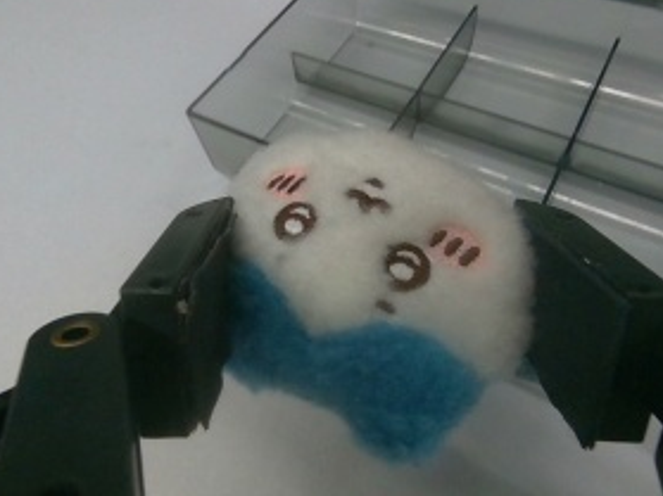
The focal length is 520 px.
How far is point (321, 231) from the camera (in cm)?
7.6
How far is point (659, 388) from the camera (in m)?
0.067
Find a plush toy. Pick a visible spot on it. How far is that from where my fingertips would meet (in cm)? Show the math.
Where the fingertips would meet: at (360, 241), depth: about 11.2 cm
Plush toy: at (381, 271), depth: about 7.2 cm
Ahead = object depth - fingertip depth = 7.2 - 11.2 = -4.0 cm
Right of the fingertips: about 0.0 cm
Down from the fingertips: about 0.2 cm
Straight-line distance = sqrt(ahead^2 + right^2 + down^2) = sqrt((-4.0)^2 + 0.0^2 + 0.2^2) = 4.0 cm
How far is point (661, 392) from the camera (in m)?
0.067
